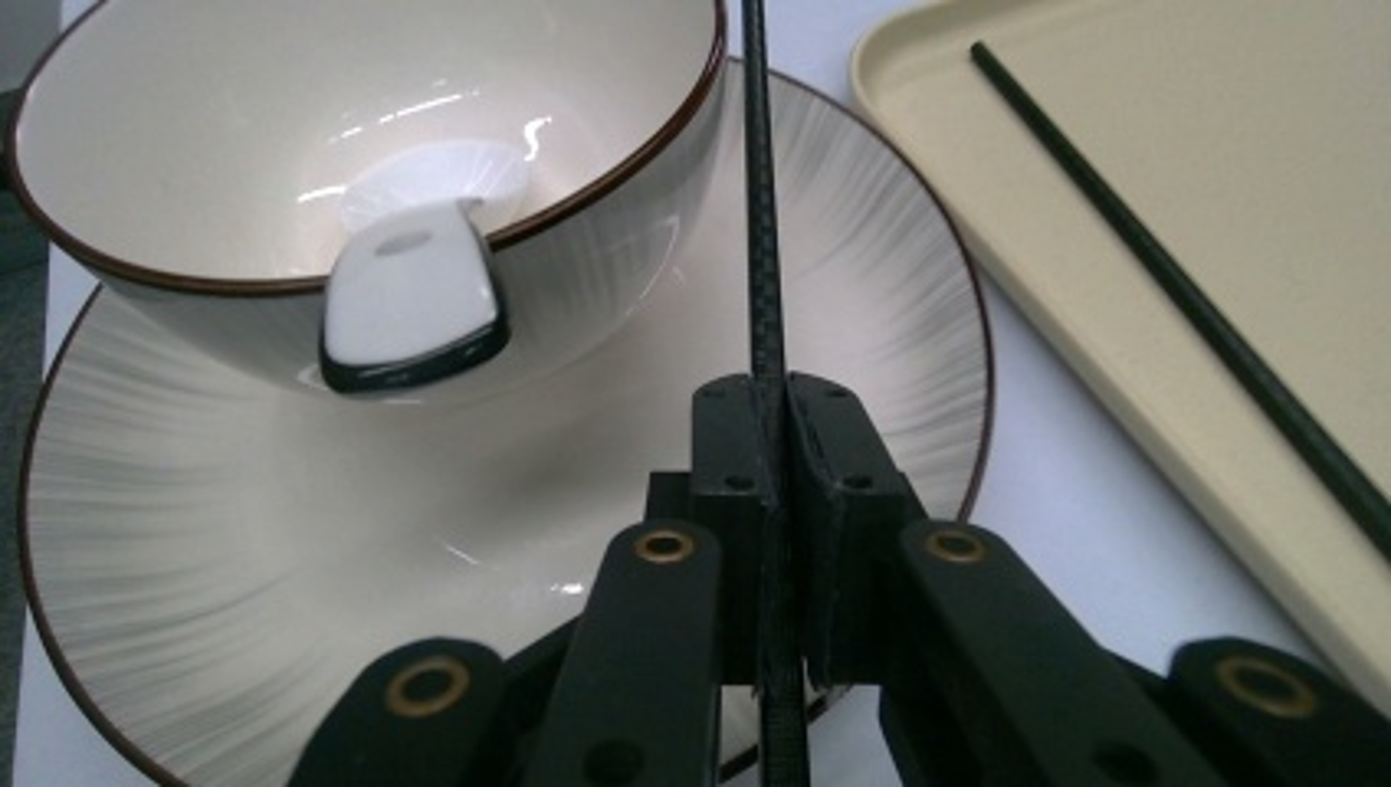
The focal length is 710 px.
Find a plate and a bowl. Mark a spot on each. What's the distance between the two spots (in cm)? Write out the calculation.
Plate: pixel (273, 532), depth ≈ 14.4 cm
Bowl: pixel (237, 126), depth ≈ 14.1 cm
Gap across the image ≈ 8.2 cm
Depth gap = 14.4 - 14.1 = 0.3 cm
Straight-line distance = sqrt(gap across the image^2 + depth gap^2) = sqrt(8.2^2 + 0.3^2) = 8.2 cm
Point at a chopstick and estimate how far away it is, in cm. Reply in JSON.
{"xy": [1330, 464], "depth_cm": 14.2}
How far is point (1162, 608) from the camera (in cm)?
13.5
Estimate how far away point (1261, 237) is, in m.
0.177
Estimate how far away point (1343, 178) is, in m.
0.186
